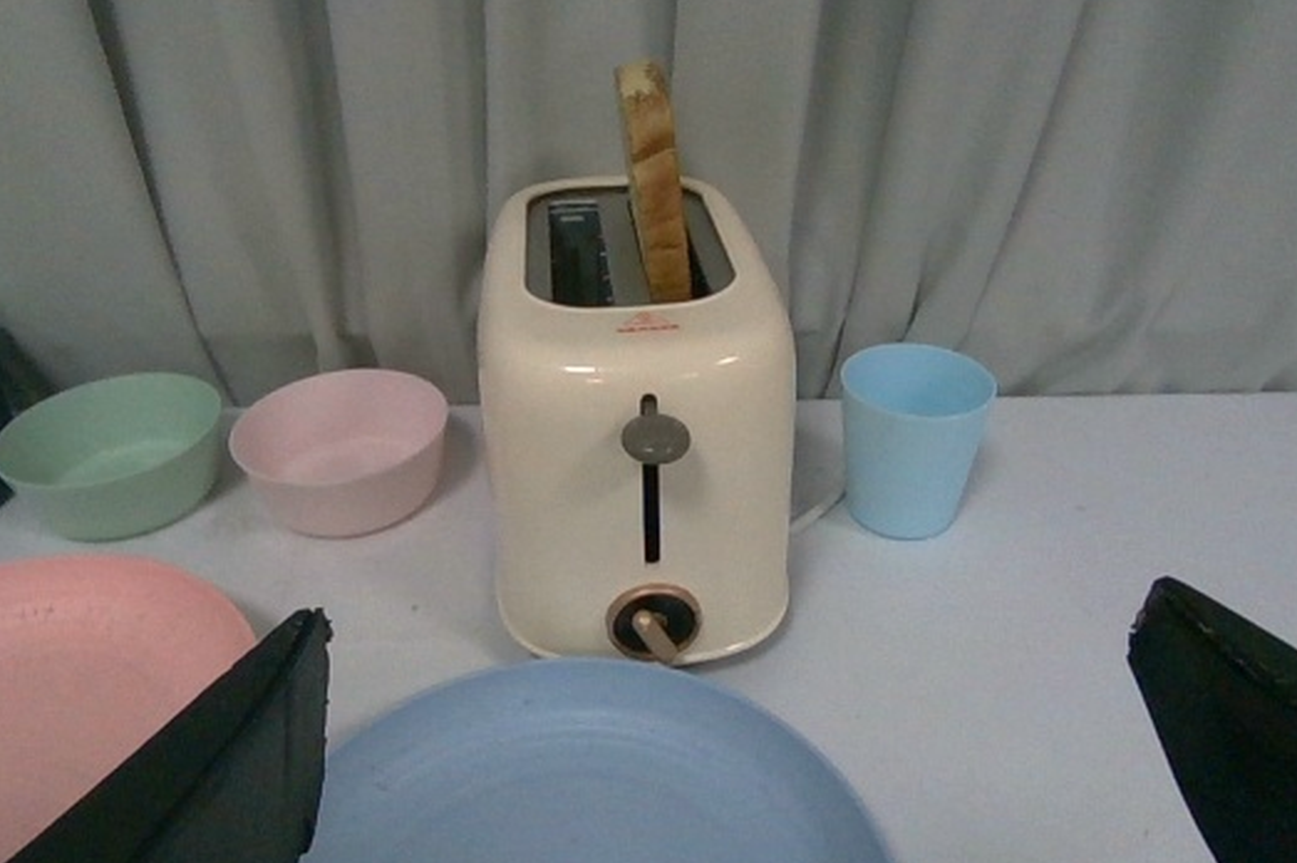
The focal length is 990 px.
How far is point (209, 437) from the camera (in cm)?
55.5
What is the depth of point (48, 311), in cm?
58.7
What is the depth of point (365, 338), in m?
0.610
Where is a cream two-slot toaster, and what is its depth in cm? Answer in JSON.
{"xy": [636, 412], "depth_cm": 36.8}
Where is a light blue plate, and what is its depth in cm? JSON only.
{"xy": [586, 817], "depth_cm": 37.7}
